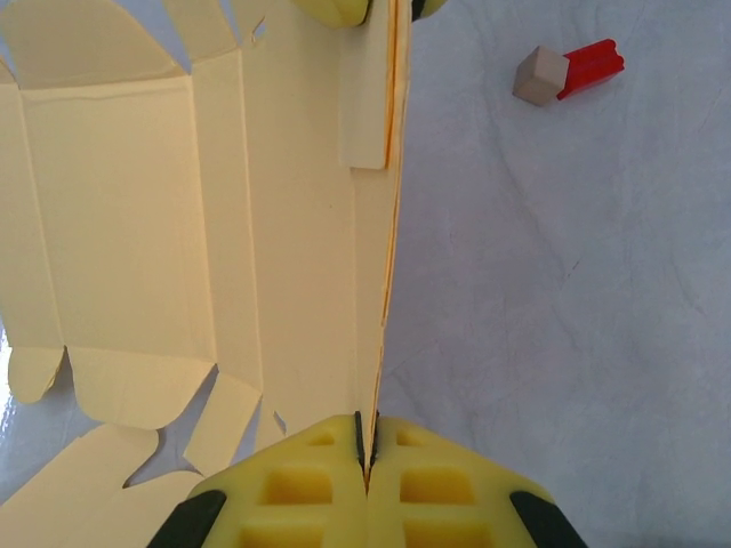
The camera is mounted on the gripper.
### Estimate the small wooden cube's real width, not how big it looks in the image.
The small wooden cube: about 0.041 m.

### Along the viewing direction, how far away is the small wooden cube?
Around 0.359 m.

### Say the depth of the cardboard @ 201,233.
The camera is 0.220 m from the cardboard @ 201,233.

